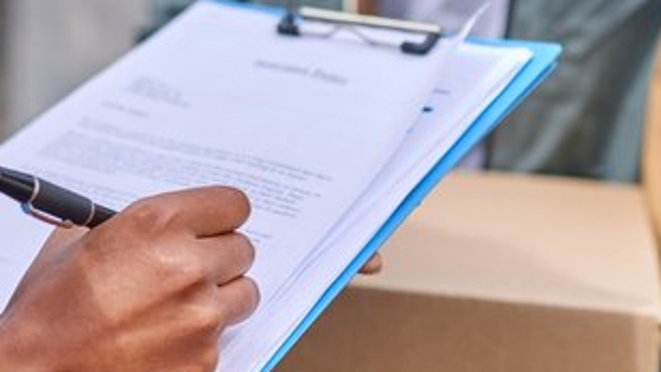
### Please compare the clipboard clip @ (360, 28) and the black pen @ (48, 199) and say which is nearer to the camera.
black pen

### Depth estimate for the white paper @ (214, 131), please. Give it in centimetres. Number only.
109.3

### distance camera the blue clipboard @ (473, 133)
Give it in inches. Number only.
42.0

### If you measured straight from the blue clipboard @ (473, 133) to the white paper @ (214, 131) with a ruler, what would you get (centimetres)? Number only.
12.6

